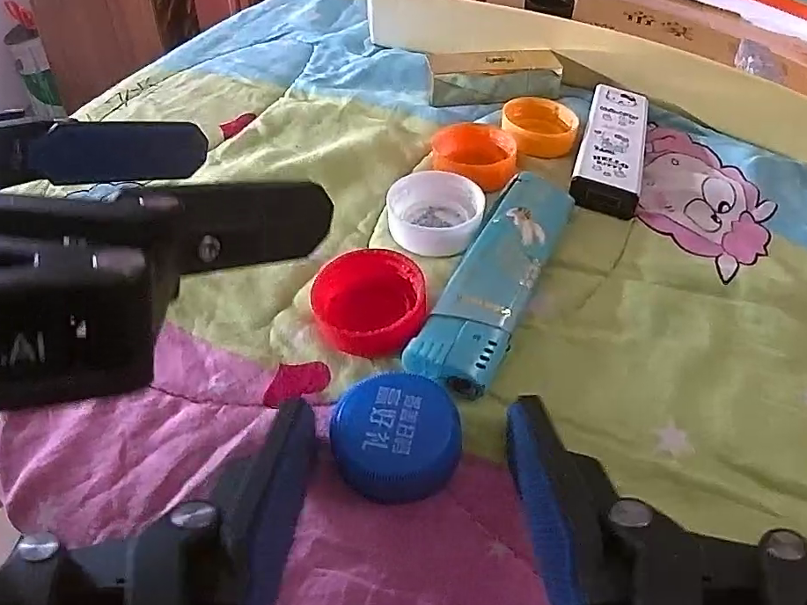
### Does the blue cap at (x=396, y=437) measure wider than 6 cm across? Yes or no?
no

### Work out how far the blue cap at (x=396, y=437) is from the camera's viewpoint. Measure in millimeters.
The camera sees the blue cap at (x=396, y=437) at a depth of 112 mm.

